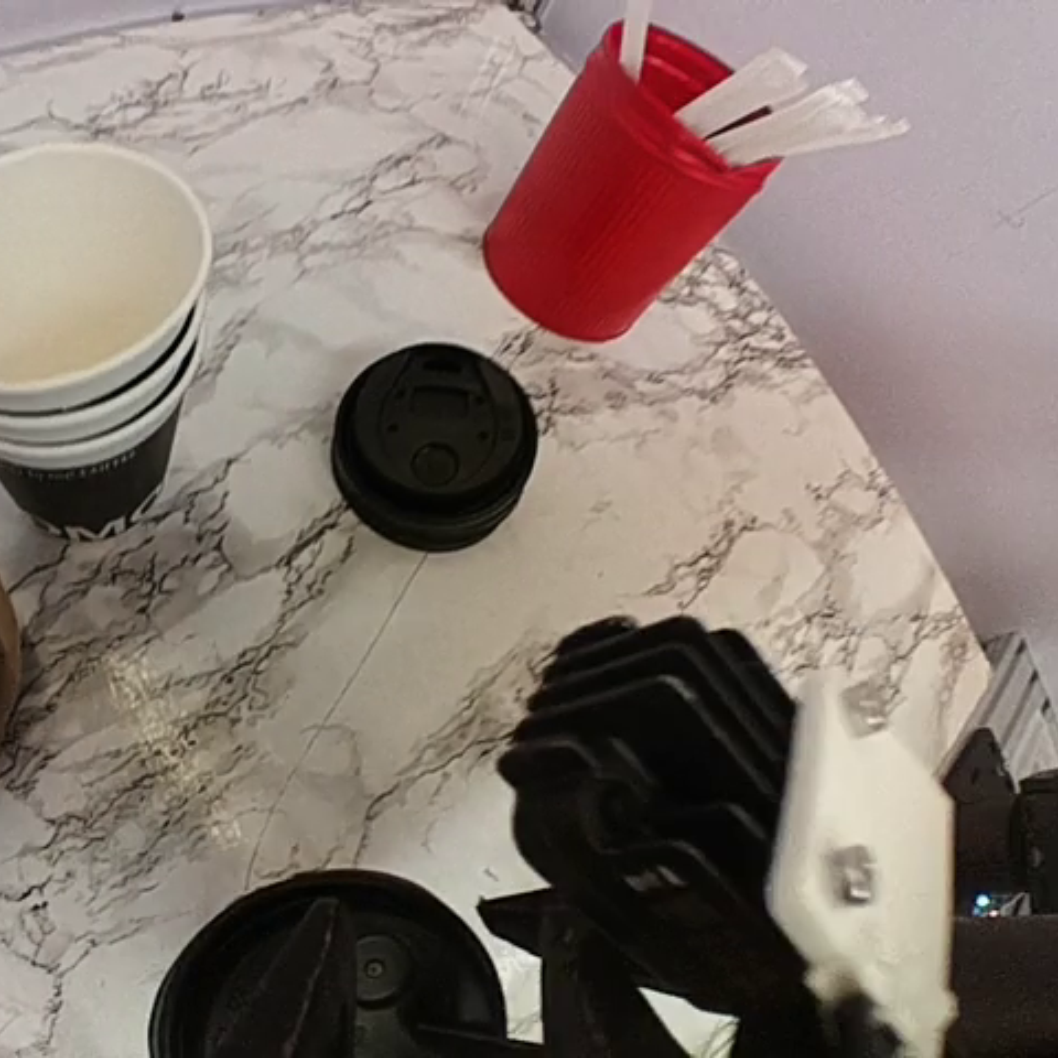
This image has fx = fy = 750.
(1) Sliding the red cup at (x=620, y=197) away from the black lid at (x=435, y=424)? Push it right or left, as the camera sees it?
Solution: Right.
(2) If a robot asked for the leftmost of the black lid at (x=435, y=424) and the red cup at (x=620, y=197) picked the black lid at (x=435, y=424), did it make a mistake?
Solution: No.
(3) Looking from the bottom of the picture upward, is the red cup at (x=620, y=197) seen later than the black lid at (x=435, y=424)?
Solution: Yes.
